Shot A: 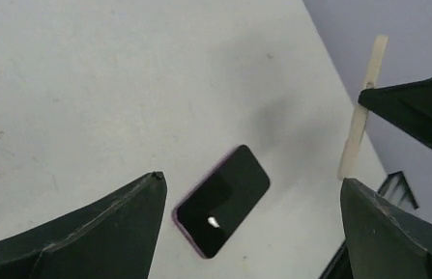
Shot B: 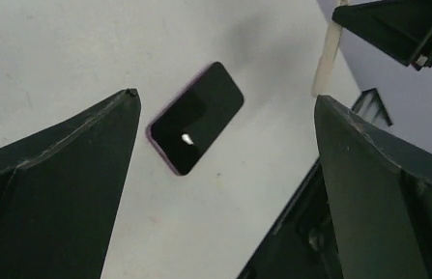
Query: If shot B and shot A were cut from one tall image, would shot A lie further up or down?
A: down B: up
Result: B
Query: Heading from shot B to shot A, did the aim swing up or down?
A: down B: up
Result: B
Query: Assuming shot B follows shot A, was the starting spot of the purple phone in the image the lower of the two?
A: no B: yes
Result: B
